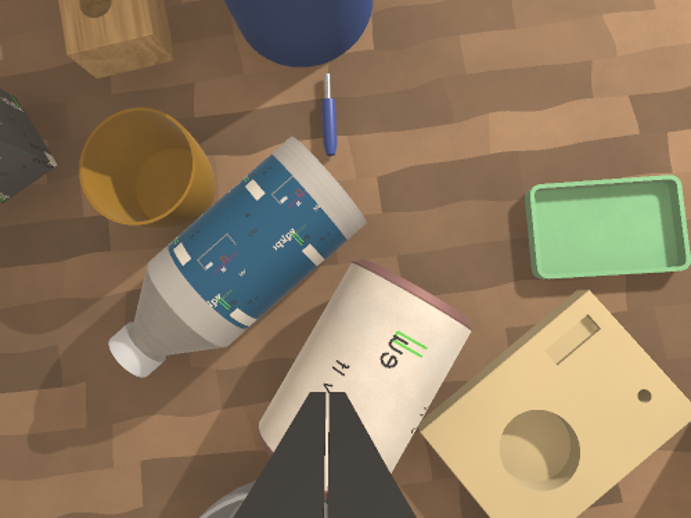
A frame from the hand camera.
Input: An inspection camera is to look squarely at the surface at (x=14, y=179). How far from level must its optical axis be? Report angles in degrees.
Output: approx. 0 degrees
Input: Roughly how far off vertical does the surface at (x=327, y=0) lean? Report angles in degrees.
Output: approx. 1 degree
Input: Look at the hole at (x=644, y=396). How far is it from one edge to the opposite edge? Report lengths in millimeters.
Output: approx. 8 millimeters
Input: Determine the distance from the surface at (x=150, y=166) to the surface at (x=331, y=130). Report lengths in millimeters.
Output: approx. 121 millimeters
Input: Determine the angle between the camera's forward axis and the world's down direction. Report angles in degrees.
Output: approx. 5 degrees
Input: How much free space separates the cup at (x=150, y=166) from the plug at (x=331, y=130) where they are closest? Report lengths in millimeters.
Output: approx. 72 millimeters
